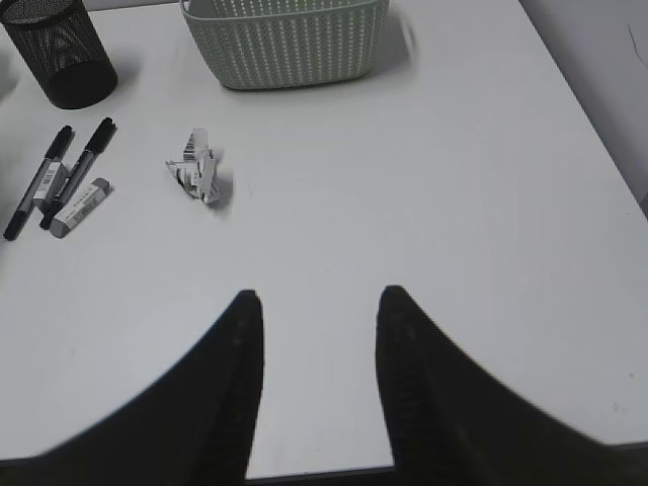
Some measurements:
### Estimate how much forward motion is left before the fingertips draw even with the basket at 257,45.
~388 millimetres.

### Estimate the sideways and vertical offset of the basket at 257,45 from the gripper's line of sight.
Left: 51 millimetres / up: 34 millimetres.

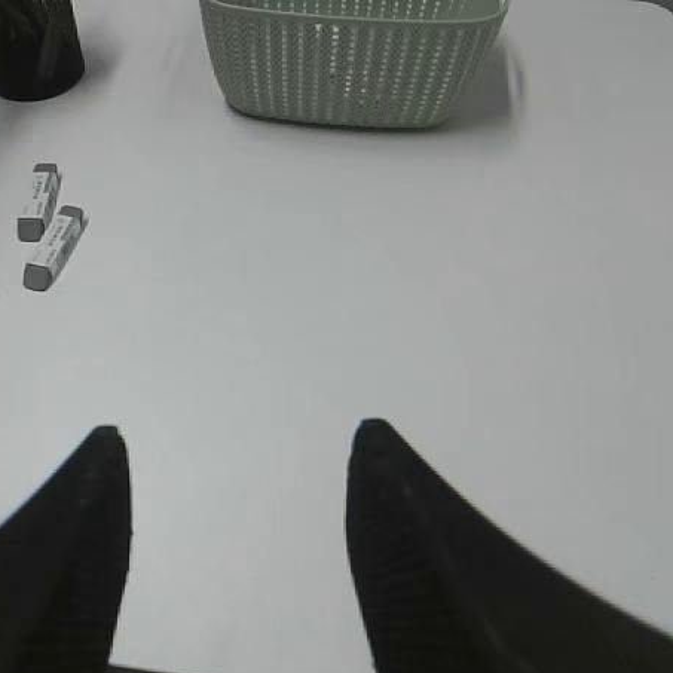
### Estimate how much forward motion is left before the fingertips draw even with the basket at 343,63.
~384 millimetres.

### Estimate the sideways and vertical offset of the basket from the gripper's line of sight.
Right: 71 millimetres / up: 35 millimetres.

